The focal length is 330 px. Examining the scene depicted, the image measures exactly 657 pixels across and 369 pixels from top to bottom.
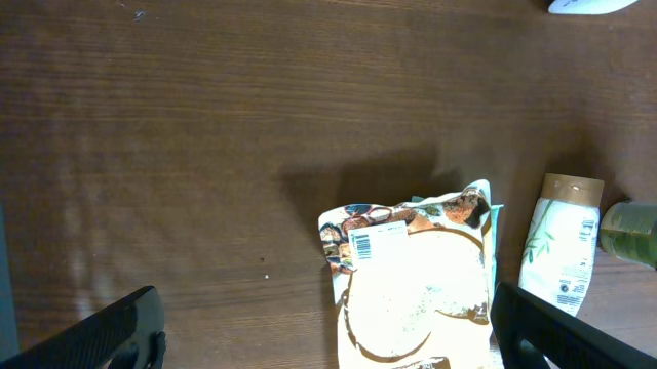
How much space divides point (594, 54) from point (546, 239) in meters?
0.205

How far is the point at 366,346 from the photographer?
0.997ft

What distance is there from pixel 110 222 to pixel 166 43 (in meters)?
0.157

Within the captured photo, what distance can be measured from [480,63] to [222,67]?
9.65 inches

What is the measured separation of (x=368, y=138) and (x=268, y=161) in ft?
0.308

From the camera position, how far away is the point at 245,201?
29.5 cm

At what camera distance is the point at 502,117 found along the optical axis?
0.335 metres

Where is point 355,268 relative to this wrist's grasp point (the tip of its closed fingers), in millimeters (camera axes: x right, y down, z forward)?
(25, 38, 198)

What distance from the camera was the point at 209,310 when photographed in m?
0.297

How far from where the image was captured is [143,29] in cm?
27.0

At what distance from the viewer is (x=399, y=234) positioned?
28.0cm

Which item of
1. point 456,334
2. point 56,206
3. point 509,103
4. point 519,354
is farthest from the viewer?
point 509,103

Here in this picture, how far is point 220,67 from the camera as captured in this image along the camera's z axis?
283 mm

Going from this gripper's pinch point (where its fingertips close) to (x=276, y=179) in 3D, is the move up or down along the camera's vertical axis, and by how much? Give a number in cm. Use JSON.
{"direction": "up", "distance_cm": 4.0}

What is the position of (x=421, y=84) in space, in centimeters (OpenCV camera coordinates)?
(8.8, -9.8, 31.6)

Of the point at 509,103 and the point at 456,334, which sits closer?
the point at 456,334

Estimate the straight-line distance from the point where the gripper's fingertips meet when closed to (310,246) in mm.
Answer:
215

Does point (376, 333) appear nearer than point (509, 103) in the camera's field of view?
Yes

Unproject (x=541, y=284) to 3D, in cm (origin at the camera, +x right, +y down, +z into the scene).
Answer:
(20.9, 9.6, 32.5)

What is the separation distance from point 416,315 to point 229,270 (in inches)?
6.86

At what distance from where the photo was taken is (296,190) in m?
0.302

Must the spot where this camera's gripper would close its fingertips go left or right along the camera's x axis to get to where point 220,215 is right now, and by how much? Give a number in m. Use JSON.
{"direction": "left", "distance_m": 0.094}

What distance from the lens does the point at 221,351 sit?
301 millimetres

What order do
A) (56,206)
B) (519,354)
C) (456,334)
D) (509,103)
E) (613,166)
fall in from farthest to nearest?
(613,166)
(509,103)
(456,334)
(56,206)
(519,354)

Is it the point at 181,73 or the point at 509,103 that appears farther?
the point at 509,103

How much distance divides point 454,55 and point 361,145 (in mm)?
127

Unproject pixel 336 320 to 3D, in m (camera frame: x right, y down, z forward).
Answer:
(0.007, 0.128, 0.319)
